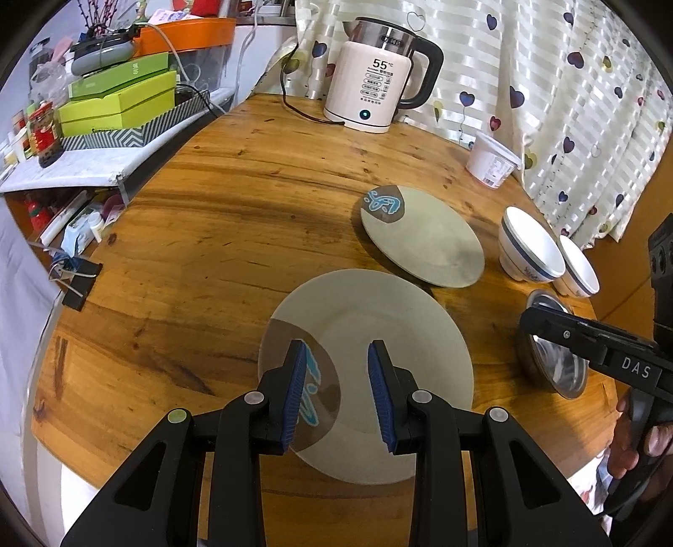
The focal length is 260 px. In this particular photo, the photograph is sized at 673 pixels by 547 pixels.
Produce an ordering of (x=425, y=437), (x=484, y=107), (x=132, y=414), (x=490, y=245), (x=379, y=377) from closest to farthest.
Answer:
(x=425, y=437) < (x=379, y=377) < (x=132, y=414) < (x=490, y=245) < (x=484, y=107)

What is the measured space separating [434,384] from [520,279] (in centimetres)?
20.8

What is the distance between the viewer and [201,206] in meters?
0.231

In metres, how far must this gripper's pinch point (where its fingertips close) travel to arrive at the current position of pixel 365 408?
0.054

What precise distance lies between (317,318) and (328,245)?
0.087 meters

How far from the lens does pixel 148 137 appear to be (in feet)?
0.934

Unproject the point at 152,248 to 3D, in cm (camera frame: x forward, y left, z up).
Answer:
(19.0, 16.5, 3.0)

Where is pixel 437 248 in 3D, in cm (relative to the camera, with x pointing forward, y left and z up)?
(26.2, -11.1, 3.7)

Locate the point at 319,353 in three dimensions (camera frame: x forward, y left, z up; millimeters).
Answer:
(161, 10, -46)

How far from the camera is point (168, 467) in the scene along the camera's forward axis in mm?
42

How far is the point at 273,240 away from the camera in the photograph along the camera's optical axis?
0.225 metres

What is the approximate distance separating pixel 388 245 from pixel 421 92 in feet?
1.430

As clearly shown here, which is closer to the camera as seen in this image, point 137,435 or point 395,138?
point 137,435

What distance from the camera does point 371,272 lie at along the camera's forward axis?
7.72 inches

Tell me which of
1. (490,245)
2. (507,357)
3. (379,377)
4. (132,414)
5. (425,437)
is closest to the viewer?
(425,437)

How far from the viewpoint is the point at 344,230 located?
0.253 m

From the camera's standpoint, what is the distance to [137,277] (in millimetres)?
172

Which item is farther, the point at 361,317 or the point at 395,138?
the point at 395,138

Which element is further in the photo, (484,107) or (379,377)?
(484,107)

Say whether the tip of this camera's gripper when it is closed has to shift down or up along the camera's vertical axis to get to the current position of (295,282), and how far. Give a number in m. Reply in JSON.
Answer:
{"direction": "up", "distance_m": 0.034}

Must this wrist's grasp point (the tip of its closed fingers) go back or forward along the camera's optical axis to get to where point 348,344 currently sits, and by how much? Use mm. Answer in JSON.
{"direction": "forward", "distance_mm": 41}

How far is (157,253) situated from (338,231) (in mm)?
173

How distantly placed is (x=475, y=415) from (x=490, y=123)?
81.4cm

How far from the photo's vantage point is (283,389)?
8.3 cm

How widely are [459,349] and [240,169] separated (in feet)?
0.988

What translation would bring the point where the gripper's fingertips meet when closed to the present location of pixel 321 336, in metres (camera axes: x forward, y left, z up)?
(0.037, 0.008, -0.001)

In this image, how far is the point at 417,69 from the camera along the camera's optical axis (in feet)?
1.375
